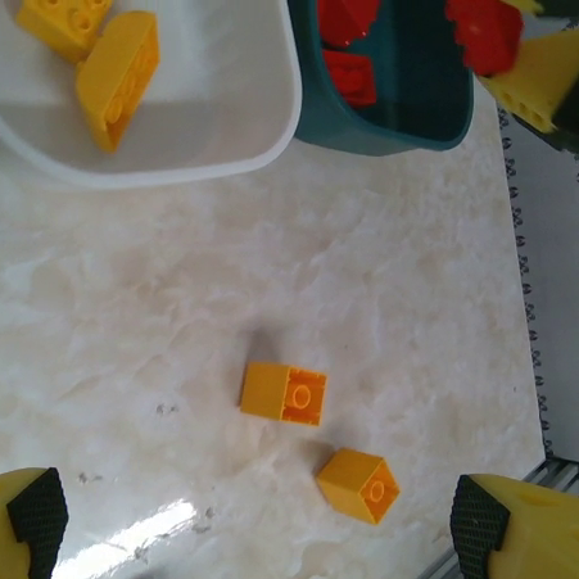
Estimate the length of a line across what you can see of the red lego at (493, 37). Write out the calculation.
True size ≈ 3.2 cm
Edges: (455, 37), (519, 37)
Apparent size = 519 - 455 = 64 px
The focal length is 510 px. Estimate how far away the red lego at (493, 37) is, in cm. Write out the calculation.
Distance = focal length * true size / apparent size = 510 * 3.2 / 64 = 25.5 cm
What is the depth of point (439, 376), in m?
0.445
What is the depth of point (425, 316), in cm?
43.5
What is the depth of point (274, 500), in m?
0.328
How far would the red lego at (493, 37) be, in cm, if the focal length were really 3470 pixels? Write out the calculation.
Distance = focal length * true size / apparent size = 3470 * 3.2 / 64 = 173.5 cm
